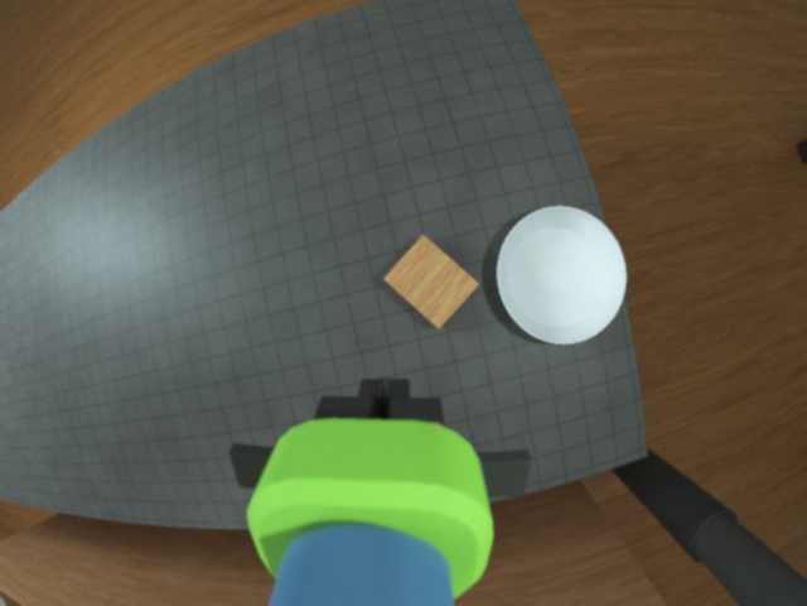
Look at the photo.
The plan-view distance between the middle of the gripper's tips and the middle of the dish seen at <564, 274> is 161 millimeters.
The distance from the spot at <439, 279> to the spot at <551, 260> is 132 millimeters.
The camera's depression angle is 83°.
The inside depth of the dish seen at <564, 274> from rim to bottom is 36 millimeters.
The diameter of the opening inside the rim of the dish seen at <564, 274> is 140 millimeters.
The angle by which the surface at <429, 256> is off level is 0°.
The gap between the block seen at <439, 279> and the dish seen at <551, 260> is 19 millimeters.
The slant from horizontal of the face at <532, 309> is 1°.
